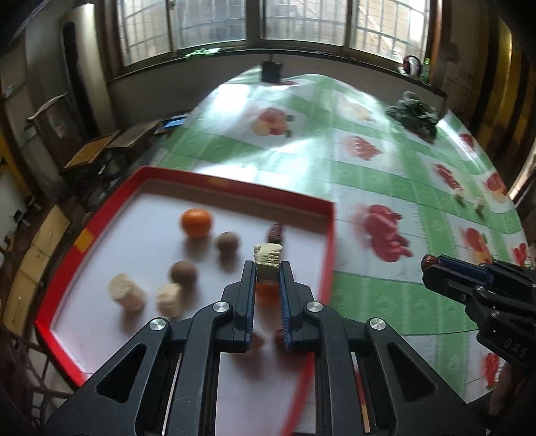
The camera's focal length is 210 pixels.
Depth reading at the tangerine?
(A) 19.0 cm (B) 8.7 cm
A
How about the tangerine, does it exceed 1.5 cm across?
(A) No (B) Yes
B
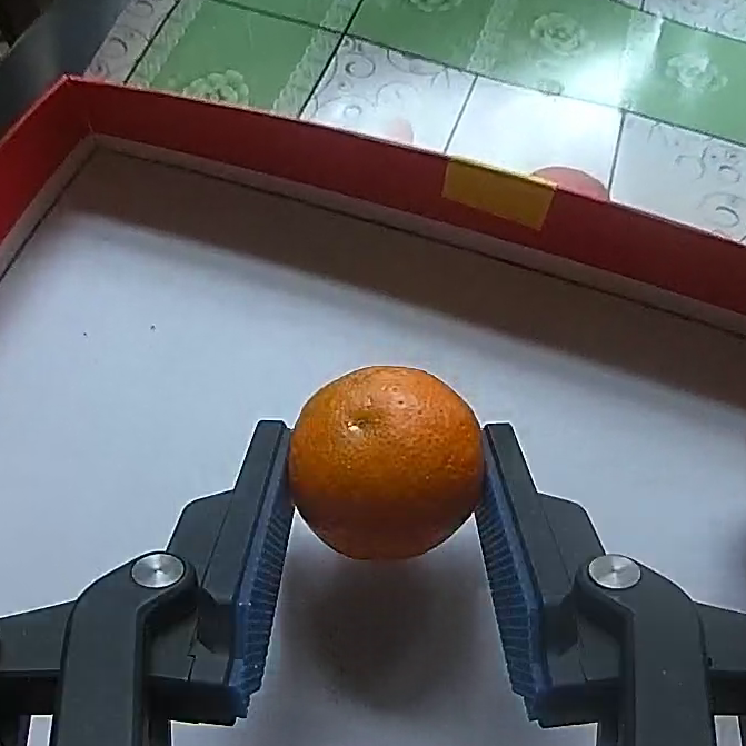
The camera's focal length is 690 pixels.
Depth reading at the green fruit-print tablecloth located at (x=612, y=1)?
(A) 23.2 cm (B) 10.6 cm
A
How about the orange mandarin, does it exceed 7 cm across?
(A) No (B) Yes
A
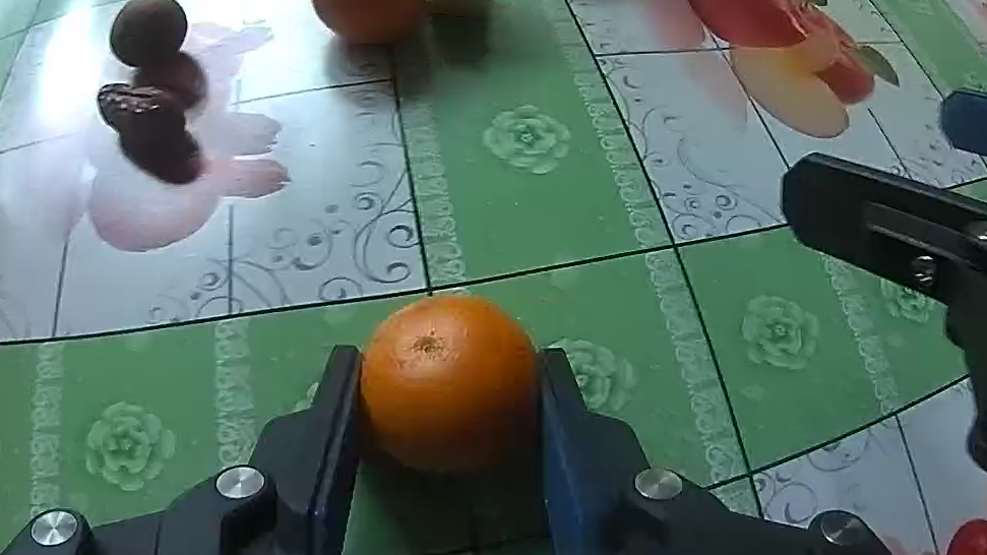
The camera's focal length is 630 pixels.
Depth reading at the orange?
(A) 21.4 cm (B) 5.0 cm (C) 10.4 cm
C
How about the orange, does it exceed 6 cm across?
(A) Yes (B) No
B
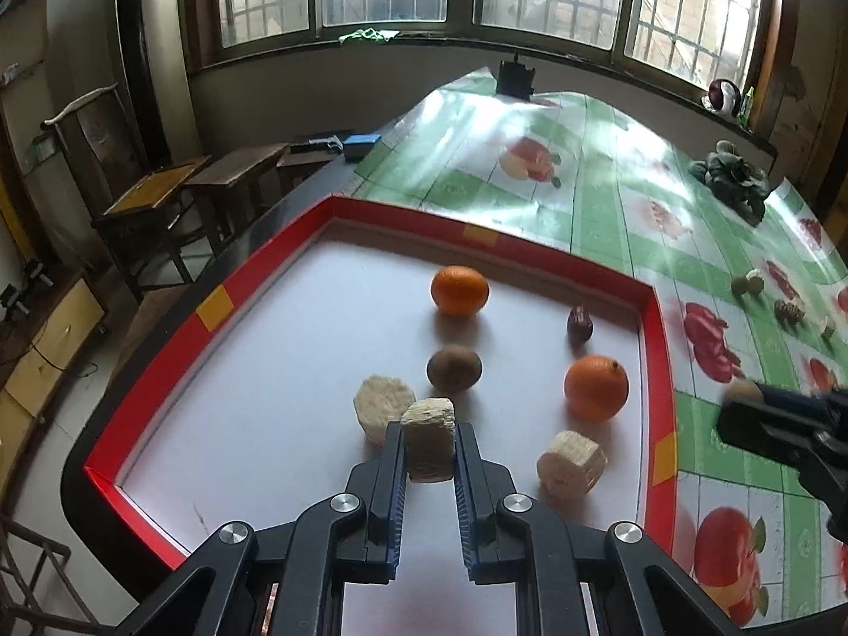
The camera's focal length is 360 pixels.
Depth reading at the dark date?
(A) 44.8 cm (B) 20.8 cm (C) 9.7 cm (D) 4.5 cm
B
How about the brown round fruit, does it exceed 1 cm across?
(A) Yes (B) No
A
